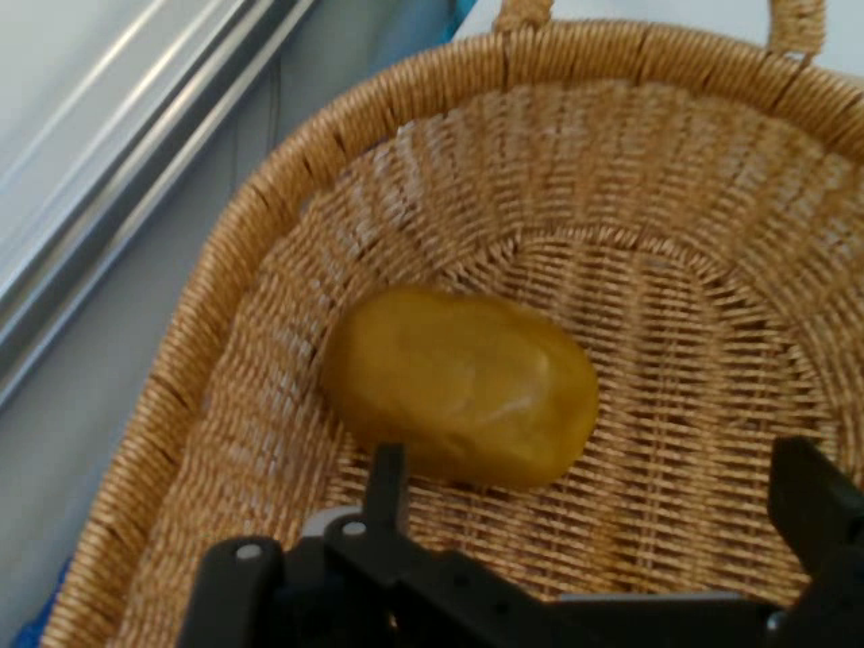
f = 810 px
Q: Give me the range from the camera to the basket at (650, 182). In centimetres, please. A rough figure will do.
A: 32
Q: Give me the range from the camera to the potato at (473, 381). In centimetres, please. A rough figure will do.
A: 25
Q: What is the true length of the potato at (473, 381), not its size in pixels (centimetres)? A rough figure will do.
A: 9
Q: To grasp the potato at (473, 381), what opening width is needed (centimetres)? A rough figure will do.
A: 6
